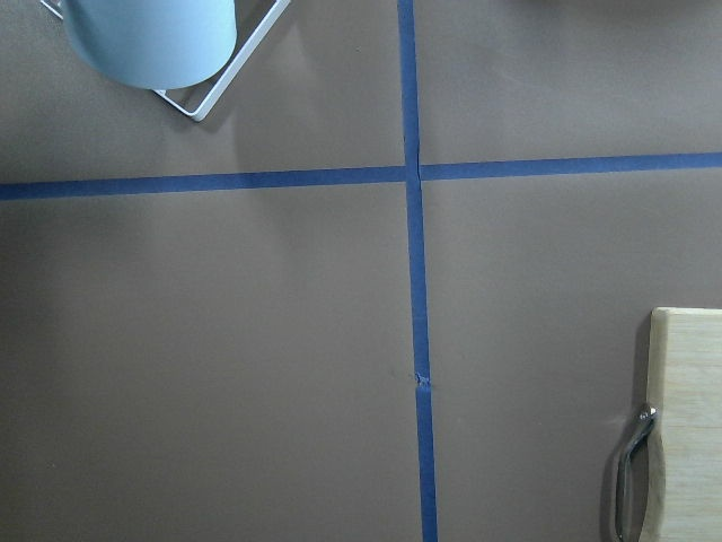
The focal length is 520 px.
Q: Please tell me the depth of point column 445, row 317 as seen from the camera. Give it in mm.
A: 337 millimetres from the camera.
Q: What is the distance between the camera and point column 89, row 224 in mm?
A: Its depth is about 328 millimetres.
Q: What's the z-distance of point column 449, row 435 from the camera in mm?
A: Point column 449, row 435 sits about 340 millimetres away.
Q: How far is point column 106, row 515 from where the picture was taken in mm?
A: It's 335 millimetres away.
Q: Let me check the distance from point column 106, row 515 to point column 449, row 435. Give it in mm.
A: approx 226 millimetres
